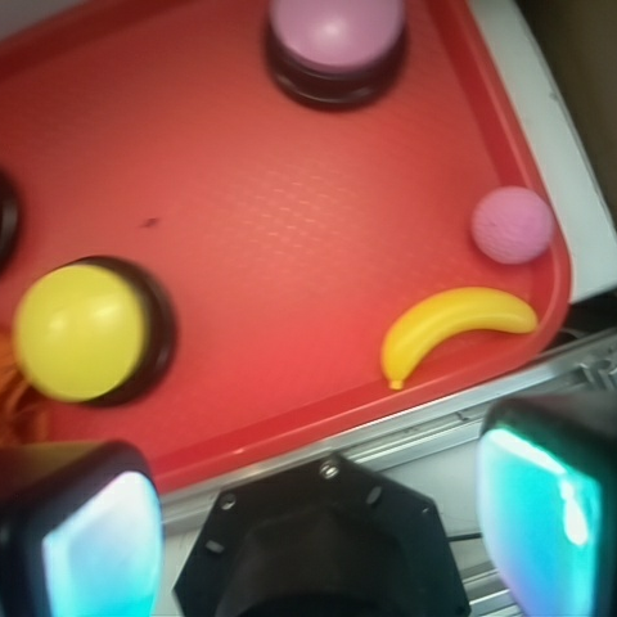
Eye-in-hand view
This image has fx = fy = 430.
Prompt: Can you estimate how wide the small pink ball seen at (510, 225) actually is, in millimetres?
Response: 43

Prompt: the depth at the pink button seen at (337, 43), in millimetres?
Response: 218

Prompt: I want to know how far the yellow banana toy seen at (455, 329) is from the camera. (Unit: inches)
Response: 9.0

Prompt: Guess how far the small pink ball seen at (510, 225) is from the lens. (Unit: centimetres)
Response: 21.8

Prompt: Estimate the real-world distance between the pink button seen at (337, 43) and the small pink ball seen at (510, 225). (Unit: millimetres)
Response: 133

